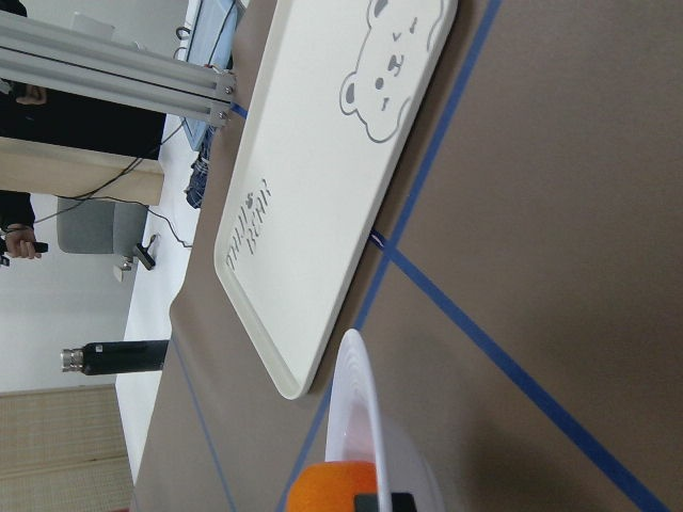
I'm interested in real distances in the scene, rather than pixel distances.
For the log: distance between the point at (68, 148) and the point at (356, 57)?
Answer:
108.5cm
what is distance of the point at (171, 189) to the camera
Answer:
122.8cm
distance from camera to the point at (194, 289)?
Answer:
72.2cm
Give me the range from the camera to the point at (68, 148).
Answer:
123.5cm
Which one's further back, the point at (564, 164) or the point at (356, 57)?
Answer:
the point at (356, 57)
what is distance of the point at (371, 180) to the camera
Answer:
38.5cm
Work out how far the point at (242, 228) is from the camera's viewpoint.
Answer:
58.6cm
